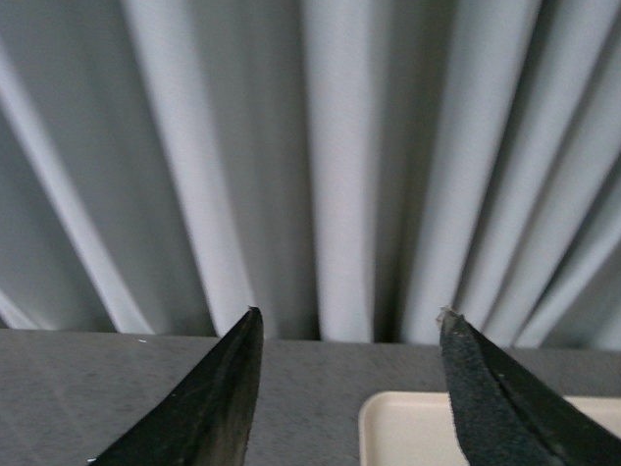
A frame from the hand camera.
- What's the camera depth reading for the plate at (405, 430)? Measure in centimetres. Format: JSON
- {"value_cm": 37.7}
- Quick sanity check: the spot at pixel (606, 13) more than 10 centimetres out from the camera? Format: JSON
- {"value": true}
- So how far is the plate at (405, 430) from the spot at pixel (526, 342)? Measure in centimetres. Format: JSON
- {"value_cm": 17.7}
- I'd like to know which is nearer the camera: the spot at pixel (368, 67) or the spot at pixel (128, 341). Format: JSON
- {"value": "spot at pixel (368, 67)"}
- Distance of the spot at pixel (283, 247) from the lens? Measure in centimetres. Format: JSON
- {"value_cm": 41.2}
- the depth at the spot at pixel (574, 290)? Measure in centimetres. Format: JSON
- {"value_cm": 38.5}
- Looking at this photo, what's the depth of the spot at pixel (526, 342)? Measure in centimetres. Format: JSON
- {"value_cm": 43.7}
